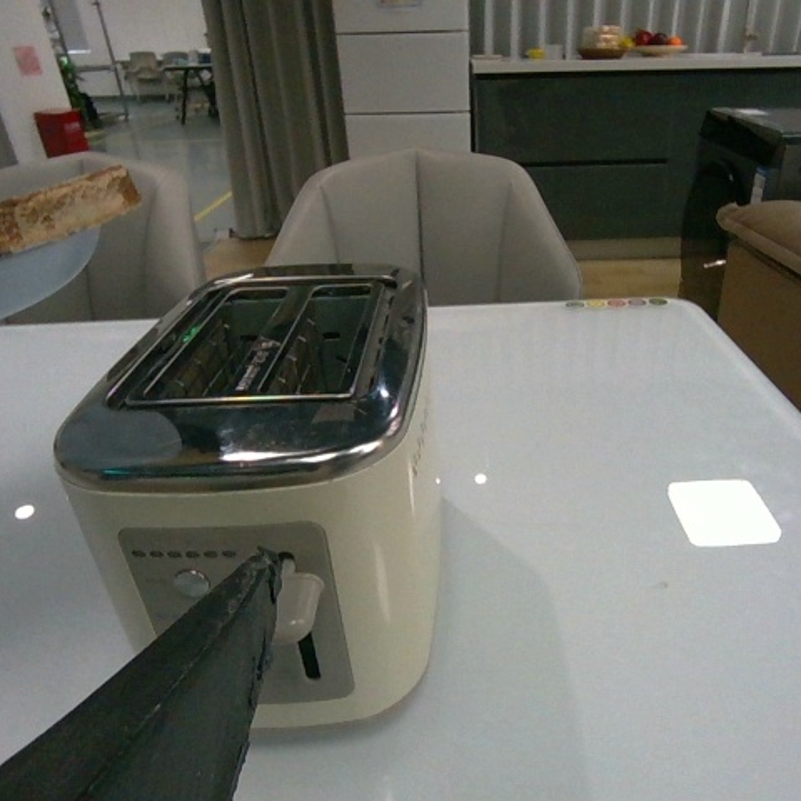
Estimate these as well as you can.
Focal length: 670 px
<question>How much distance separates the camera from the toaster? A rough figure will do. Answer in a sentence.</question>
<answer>That's 11 inches.</answer>
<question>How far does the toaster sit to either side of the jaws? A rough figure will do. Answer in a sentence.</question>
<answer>That's 4 inches to the left.</answer>
